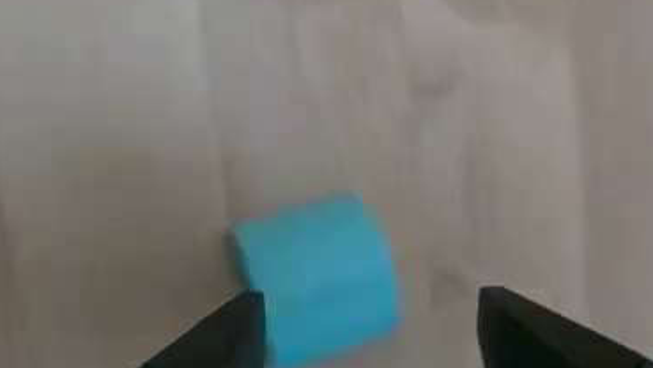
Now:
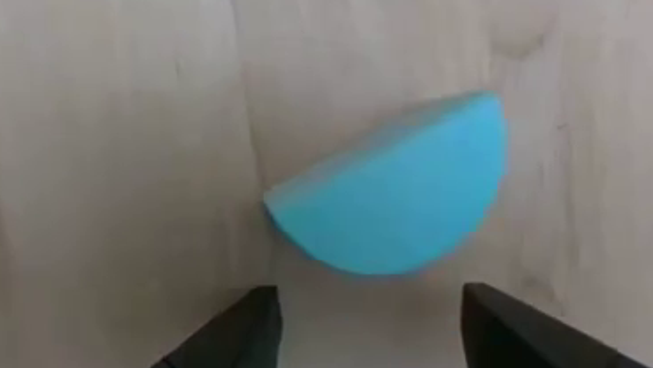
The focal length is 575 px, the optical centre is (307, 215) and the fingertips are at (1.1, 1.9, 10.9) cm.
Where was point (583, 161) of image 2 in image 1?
[482, 180]
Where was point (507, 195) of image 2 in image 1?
[425, 207]
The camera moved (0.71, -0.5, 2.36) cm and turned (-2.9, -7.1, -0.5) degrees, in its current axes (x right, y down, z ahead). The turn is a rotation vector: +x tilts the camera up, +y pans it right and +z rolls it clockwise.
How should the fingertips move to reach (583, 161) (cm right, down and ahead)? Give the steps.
Same point in image 1: (482, 180)
Lens distortion: small, but there's too little parallax to triangulate reliably
Depth by eye: about 11.7 cm
Right of the camera = (x - centre x) * depth / focal length = (583 - 307) * 11.7 / 575 = 5.6 cm
Down from the camera = (y - centre y) * depth / focal length = (161 - 215) * 11.7 / 575 = -1.1 cm
From the fingertips = (right, down, depth) - fingertips = (5.6, -1.1, 11.7) - (1.1, 1.9, 10.9) = (4.5, -3.0, 0.8) cm
Would the fingertips close on that exact spot? no
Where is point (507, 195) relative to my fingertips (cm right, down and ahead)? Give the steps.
Same point in image 1: (425, 207)
Lens distortion: small
With the camera's turn undone = (425, 207) rotated by (2.9, 7.1, 0.5) degrees = (502, 178)
Shift in y = 178 - 195 = -17 px
Pixels from centre = 178 - 215 = -37 px
Depth = (focal length * move down - pixels from centre * move ahead) / shift = (575 * (-0.5) - (-37) * 2.36) / (-17) = (-287.5 - (-87.32)) / (-17) = -200.18 / (-17) = 11.8 cm
Right of the camera = (x - centre x) * depth / focal length = (507 - 307) * 11.8 / 575 = 4.1 cm
Down from the camera = (y - centre y) * depth / focal length = (195 - 215) * 11.8 / 575 = -0.4 cm
From the fingertips = (right, down, depth) - fingertips = (4.1, -0.4, 11.8) - (1.1, 1.9, 10.9) = (3.0, -2.3, 0.9) cm
Would the fingertips close on that exact spot? no
